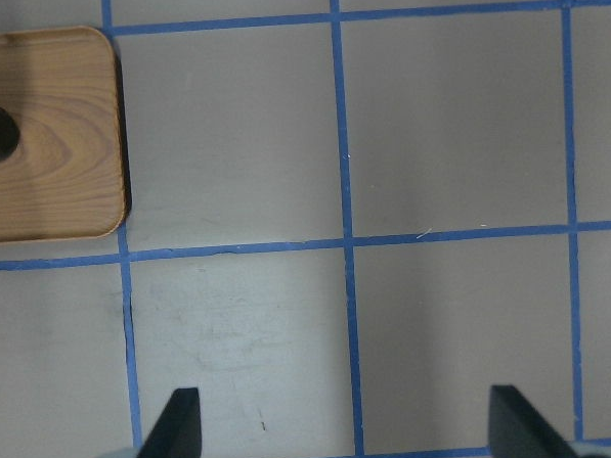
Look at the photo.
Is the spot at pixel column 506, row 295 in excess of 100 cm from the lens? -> No.
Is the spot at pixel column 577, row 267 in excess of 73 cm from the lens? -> No.
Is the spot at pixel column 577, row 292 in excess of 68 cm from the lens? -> No.
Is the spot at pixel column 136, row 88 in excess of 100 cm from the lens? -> No.
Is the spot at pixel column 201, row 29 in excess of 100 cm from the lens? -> No.
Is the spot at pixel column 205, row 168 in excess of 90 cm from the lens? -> No.
